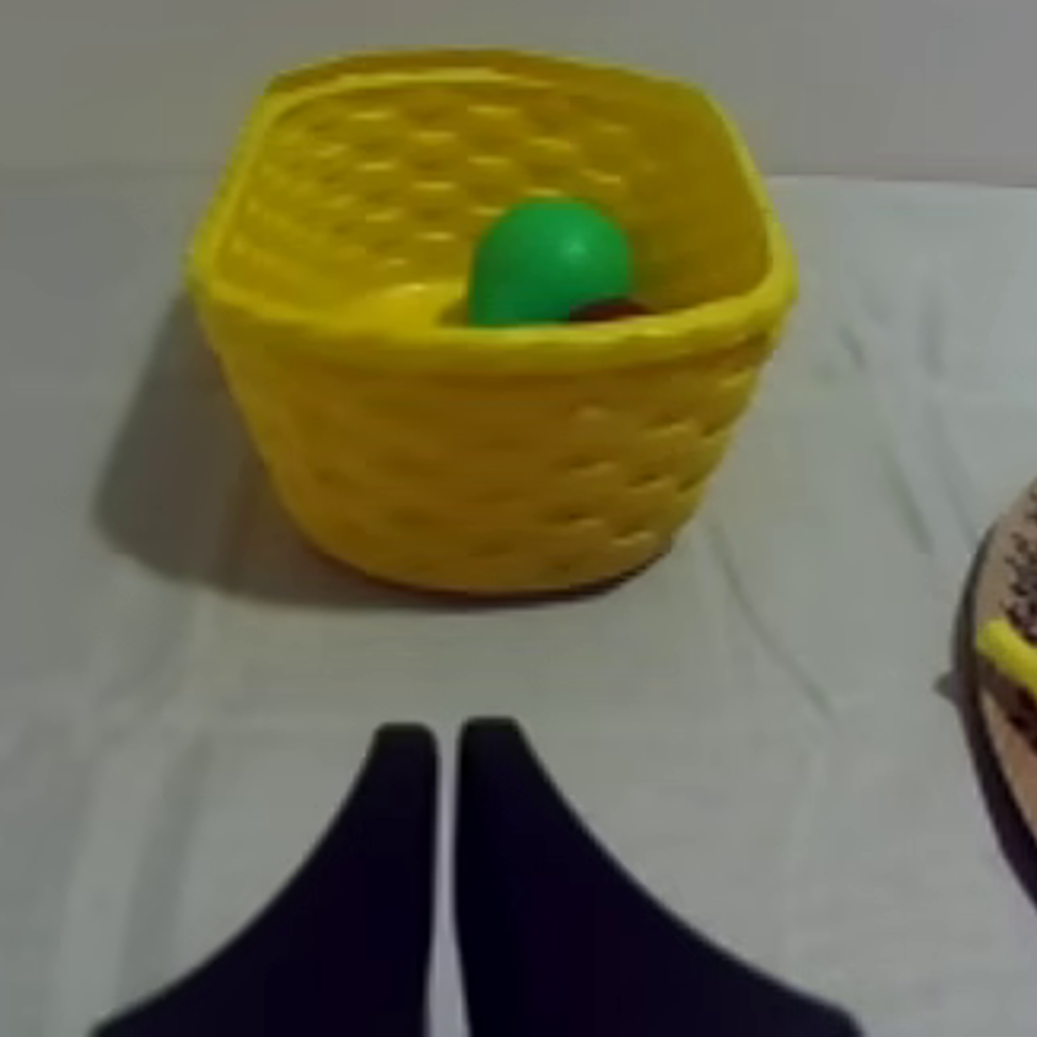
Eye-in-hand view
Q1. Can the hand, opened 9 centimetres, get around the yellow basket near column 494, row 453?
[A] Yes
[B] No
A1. B

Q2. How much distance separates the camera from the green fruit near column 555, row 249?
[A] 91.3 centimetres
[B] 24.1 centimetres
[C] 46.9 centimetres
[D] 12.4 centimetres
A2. C

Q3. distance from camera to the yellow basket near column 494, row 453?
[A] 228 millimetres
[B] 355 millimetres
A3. B

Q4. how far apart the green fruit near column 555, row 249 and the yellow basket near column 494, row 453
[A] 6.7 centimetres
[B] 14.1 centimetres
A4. B

